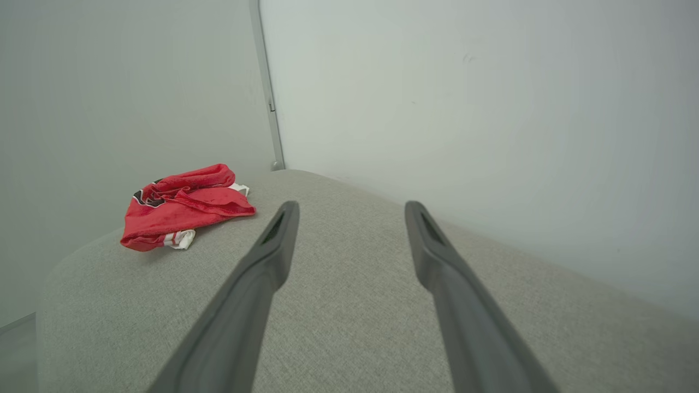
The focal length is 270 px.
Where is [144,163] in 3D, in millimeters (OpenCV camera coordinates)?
(-569, -83, 730)

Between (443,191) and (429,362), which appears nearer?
(429,362)

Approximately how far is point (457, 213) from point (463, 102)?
9.76 inches

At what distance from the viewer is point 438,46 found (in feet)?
1.74

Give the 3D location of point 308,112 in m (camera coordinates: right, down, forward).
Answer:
(-0.127, -0.262, 0.859)

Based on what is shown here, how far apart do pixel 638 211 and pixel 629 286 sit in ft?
0.47

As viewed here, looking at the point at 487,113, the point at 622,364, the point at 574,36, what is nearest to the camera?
the point at 622,364

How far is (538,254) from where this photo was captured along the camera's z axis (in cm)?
53.0

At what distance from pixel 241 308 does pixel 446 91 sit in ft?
1.92

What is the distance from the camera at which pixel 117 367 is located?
0.25 meters

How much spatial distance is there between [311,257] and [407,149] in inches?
15.90

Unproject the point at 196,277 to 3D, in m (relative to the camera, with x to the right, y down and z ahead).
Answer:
(-0.198, 0.110, 0.343)

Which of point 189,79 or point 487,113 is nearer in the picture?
point 487,113

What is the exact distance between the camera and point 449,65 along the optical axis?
0.53 m

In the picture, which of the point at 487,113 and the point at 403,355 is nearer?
the point at 403,355

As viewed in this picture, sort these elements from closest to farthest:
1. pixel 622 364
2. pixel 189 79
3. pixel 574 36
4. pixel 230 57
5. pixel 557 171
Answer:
pixel 622 364 < pixel 574 36 < pixel 557 171 < pixel 189 79 < pixel 230 57

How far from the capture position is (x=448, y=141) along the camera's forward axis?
580 mm

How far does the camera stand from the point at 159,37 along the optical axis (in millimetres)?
668

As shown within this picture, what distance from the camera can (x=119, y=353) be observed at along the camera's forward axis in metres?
0.26

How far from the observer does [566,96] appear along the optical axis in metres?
0.42

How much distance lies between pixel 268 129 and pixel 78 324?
0.79 meters

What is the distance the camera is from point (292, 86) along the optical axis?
0.87m

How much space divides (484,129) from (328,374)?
0.50m
